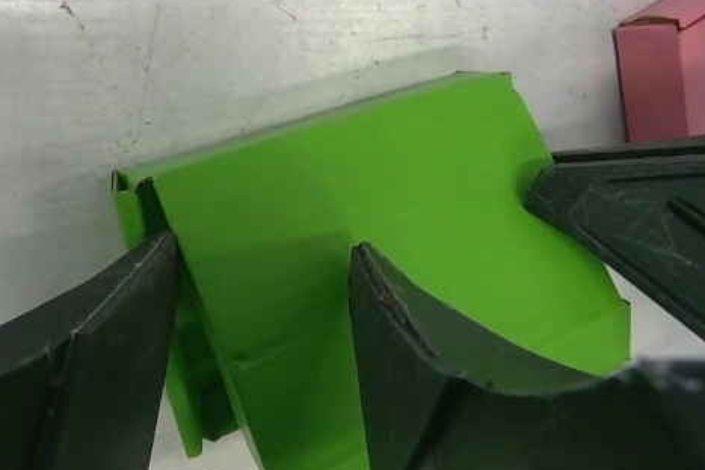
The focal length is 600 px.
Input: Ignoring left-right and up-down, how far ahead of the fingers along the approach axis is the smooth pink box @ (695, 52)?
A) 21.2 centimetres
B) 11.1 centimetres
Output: B
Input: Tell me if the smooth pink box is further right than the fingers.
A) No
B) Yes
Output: B
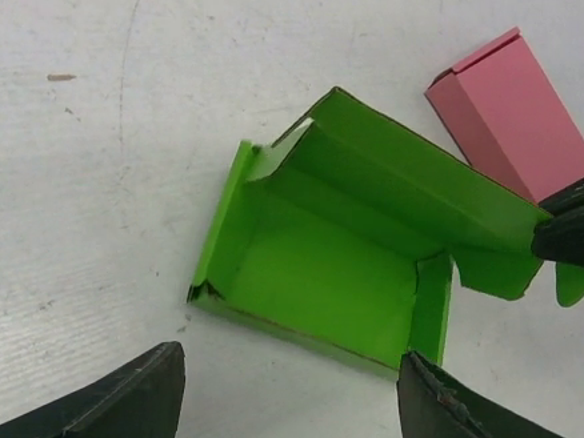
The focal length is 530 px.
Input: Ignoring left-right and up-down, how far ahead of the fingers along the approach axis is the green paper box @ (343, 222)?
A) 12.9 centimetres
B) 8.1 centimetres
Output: A
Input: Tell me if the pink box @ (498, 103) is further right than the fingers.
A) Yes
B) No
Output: A
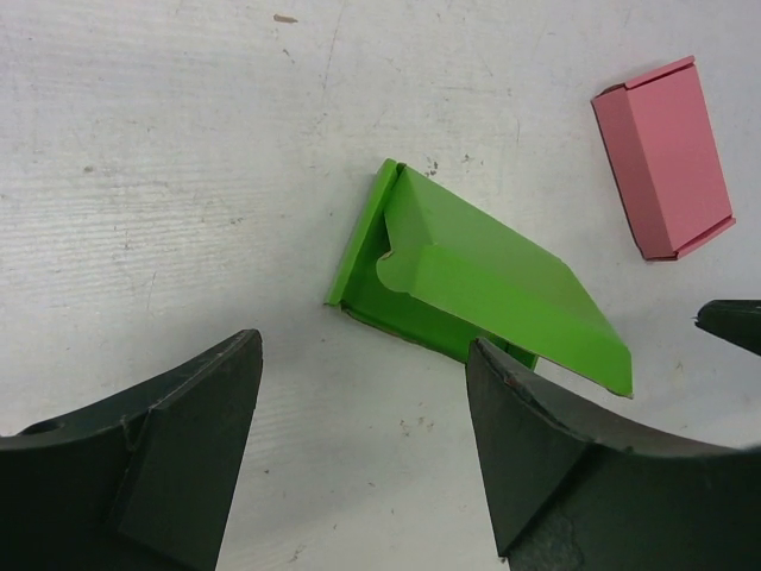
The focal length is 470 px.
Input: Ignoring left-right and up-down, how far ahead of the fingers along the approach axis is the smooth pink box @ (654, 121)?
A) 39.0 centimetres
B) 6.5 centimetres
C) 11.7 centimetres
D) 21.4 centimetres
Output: D
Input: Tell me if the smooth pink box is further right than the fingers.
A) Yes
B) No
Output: A
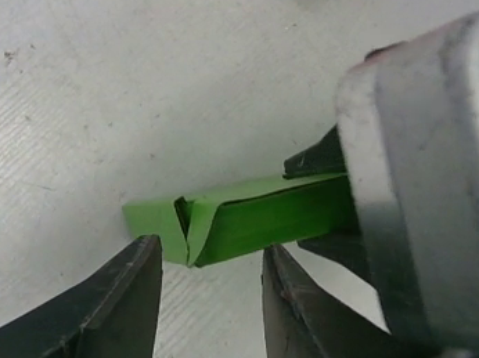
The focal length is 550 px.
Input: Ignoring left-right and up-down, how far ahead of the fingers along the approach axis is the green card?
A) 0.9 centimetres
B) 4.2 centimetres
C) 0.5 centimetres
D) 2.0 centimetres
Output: D
